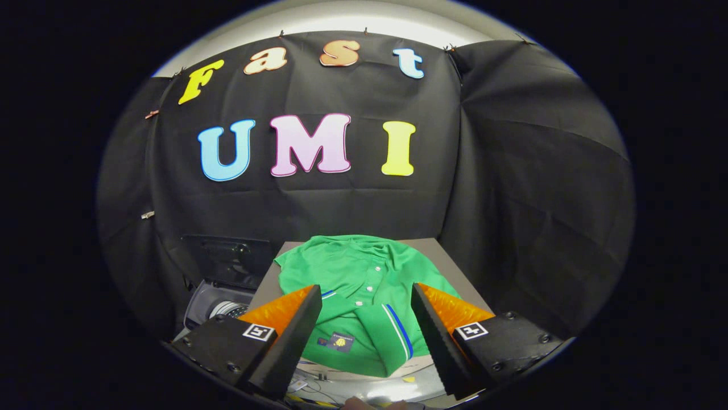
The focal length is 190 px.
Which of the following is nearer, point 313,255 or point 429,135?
point 313,255

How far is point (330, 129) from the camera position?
2.430 ft

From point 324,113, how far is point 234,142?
0.45m

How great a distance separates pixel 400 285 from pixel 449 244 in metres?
0.88

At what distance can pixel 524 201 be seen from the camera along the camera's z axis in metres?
0.59

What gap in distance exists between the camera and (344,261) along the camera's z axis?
1.263ft

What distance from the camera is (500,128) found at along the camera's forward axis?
2.086ft

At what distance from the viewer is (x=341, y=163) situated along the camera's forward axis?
2.631 feet

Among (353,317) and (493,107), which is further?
(493,107)

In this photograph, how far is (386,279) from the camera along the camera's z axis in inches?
12.75

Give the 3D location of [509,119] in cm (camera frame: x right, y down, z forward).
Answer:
(65.0, -49.4, 56.6)

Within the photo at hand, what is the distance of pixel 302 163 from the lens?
757 millimetres

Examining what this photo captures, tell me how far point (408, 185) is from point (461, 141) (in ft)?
1.45

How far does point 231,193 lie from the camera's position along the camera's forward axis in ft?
2.31

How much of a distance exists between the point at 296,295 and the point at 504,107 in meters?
1.05

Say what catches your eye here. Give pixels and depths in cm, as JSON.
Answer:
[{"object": "grey worktop", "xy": [267, 285], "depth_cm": 29.4}, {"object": "folded green polo shirt", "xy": [358, 285], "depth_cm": 30.6}]

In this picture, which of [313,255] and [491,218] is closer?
[313,255]

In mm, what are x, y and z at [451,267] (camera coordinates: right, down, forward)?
(187, 141, 373)
